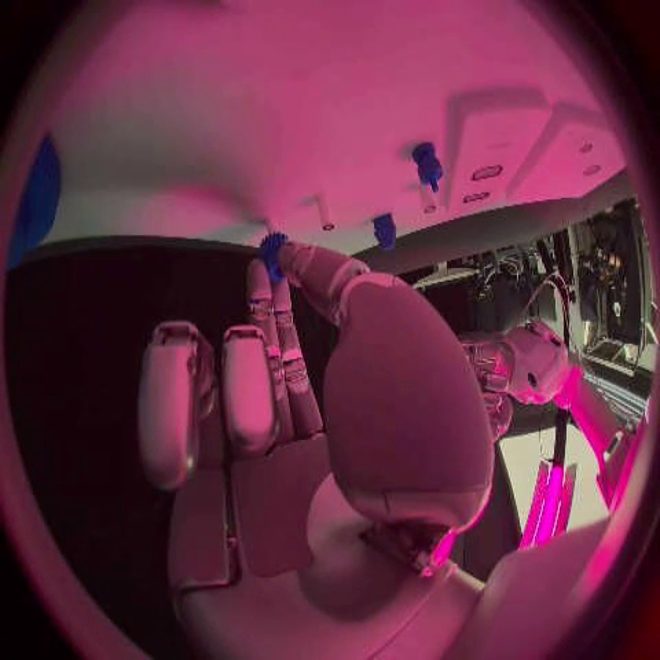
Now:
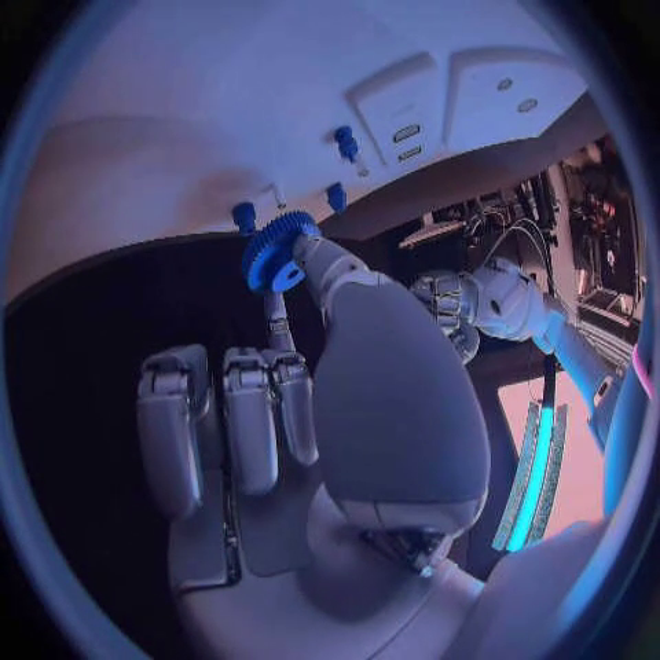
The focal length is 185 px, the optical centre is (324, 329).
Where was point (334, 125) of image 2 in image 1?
[418, 138]
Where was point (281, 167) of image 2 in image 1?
[338, 173]
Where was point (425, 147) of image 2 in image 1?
[491, 194]
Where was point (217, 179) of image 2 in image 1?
[251, 164]
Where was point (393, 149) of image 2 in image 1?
[464, 188]
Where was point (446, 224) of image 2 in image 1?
[459, 271]
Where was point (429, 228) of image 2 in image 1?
[443, 273]
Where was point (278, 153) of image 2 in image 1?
[342, 151]
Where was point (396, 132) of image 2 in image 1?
[479, 169]
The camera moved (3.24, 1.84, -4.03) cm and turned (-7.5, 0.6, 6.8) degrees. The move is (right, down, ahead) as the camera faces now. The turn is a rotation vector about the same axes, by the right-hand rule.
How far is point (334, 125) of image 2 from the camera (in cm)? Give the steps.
Same point in image 1: (418, 138)
Lens distortion: too large to triangulate
Depth by eye ≈ 9.9 cm
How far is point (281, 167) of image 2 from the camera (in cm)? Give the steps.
Same point in image 1: (338, 173)
Lens distortion: too large to triangulate
Depth by eye ≈ 12.4 cm
